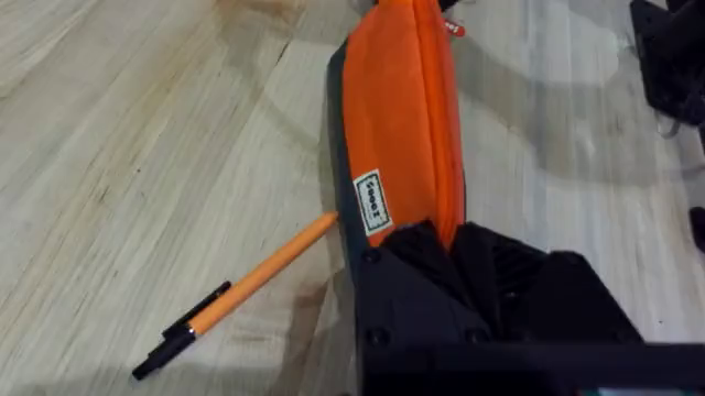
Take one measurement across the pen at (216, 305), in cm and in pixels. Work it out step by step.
Physical span ≈ 14.3 cm
Edge pixels: (132, 373), (333, 212)
Span in pixels = √((333 - 132)² + (373 - 212)²) = 258 px
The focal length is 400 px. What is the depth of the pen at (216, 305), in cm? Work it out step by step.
Depth = focal length · physical span / span in pixels = 400 · 14.3 / 258 = 22.2 cm
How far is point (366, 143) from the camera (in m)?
0.233
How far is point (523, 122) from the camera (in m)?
0.375
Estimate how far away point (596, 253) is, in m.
0.329
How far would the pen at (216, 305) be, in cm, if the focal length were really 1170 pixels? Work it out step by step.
Depth = focal length · physical span / span in pixels = 1170 · 14.3 / 258 = 64.8 cm
